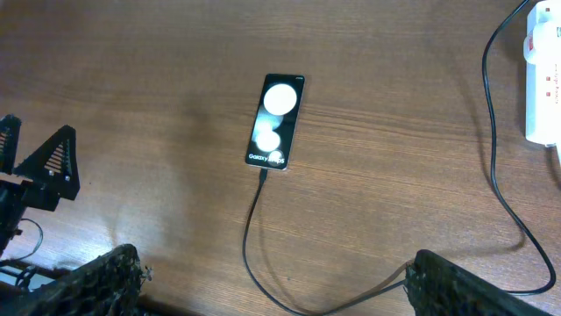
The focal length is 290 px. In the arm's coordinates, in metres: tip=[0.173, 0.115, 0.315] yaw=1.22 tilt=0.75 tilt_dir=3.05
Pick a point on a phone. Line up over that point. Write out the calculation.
Phone: pixel (269, 146)
Going straight down, the gripper lands at: (332, 247)
Error right in the picture: about -0.094 m
Error up in the picture: about 0.157 m
Picture right, in the arm's axes = (cos(yaw), sin(yaw)) = (cos(1.22), sin(1.22)) = (0.344, 0.939)
Picture up, in the arm's axes = (-sin(yaw), cos(yaw)) = (-0.939, 0.344)
Move = error right * picture right + error up * picture up = -0.094 * (0.344, 0.939) + 0.157 * (-0.939, 0.344) = (-0.180, -0.034) m
Goal = tip + move = (0.173, 0.115) + (-0.180, -0.034) = (-0.007, 0.081) m
Length of the move = sqrt((-0.180)^2 + (-0.034)^2) = 0.183 m
Already lined up (within 0.02 m)? 0.183 >= 0.02, so no
